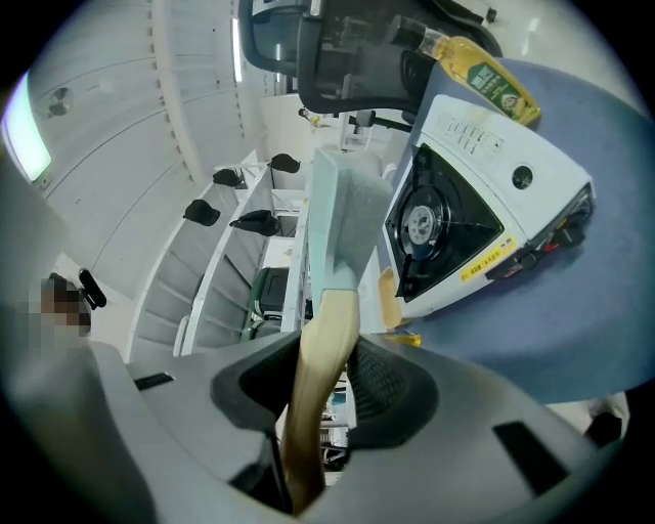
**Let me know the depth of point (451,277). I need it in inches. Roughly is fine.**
Around 7 in

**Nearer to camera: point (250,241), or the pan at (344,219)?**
The pan at (344,219)

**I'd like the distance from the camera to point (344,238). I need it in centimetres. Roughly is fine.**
Around 9 cm

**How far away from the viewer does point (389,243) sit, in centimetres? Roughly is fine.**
Around 36 cm

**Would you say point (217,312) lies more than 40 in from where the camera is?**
No

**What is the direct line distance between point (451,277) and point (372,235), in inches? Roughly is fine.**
Around 6 in

